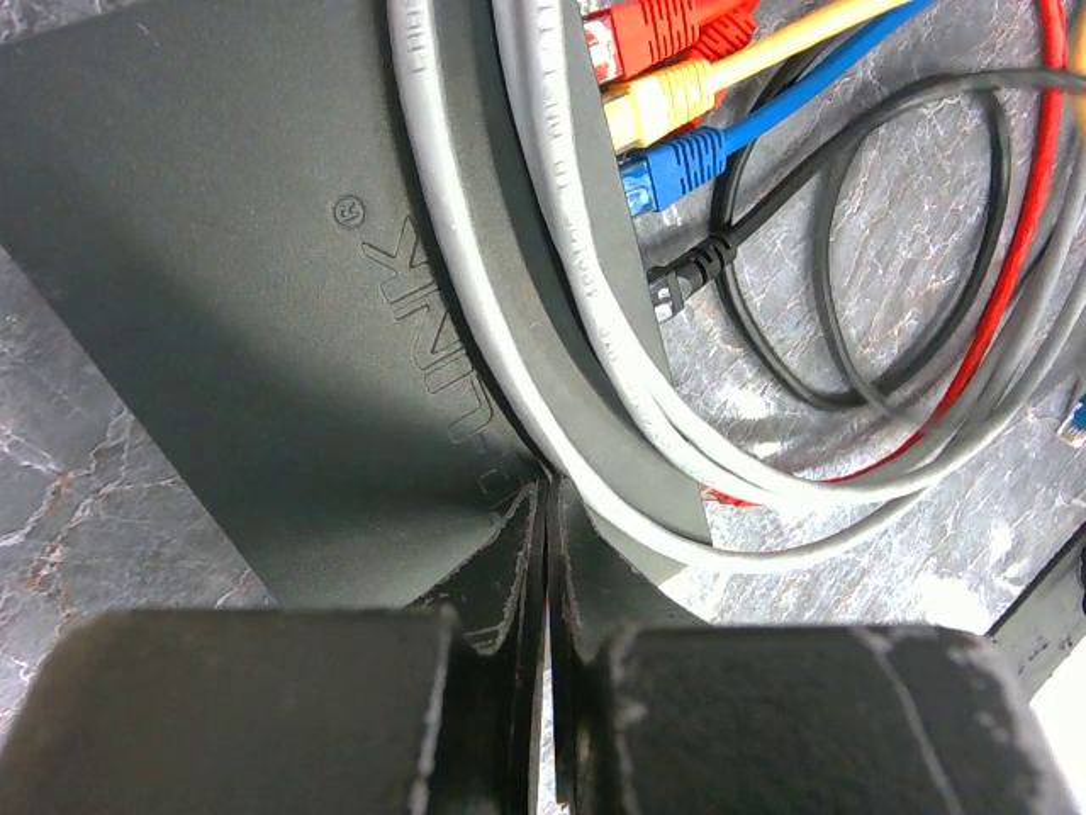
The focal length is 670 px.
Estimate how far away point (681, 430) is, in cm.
16.3
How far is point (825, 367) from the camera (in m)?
0.23
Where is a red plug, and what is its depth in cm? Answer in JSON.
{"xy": [632, 38], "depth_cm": 13.4}
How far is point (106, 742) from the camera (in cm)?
2.9
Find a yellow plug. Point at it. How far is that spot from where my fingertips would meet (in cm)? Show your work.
Where the fingertips would meet: pixel (544, 493), depth ≈ 14.9 cm
Yellow plug: pixel (650, 106), depth ≈ 14.0 cm
Ahead = object depth - fingertip depth = 14.0 - 14.9 = -0.9 cm
Right of the fingertips ≈ 2.2 cm
Down from the fingertips ≈ -8.3 cm
Total distance = √(ahead² + right² + down²) = √((-0.9)² + 2.2² + (-8.3)²) = 8.6 cm
